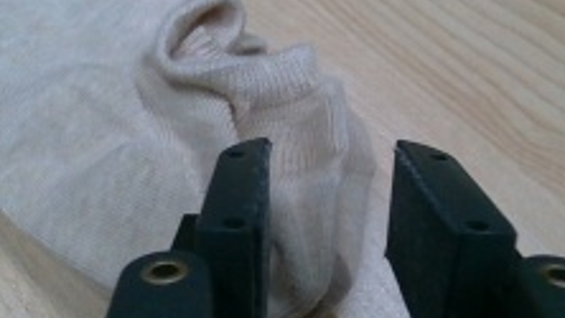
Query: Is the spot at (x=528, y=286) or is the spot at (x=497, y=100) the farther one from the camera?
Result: the spot at (x=497, y=100)
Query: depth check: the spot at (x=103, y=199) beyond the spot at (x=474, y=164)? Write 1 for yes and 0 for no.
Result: 0
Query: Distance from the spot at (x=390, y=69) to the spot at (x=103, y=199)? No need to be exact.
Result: ~100 mm
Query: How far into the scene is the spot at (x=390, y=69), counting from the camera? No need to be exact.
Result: ~171 mm
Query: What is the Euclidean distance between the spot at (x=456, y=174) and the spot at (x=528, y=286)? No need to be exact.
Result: ~25 mm
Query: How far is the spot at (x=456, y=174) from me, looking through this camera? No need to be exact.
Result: ~87 mm
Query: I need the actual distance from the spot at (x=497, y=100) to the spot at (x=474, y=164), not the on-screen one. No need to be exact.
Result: ~27 mm
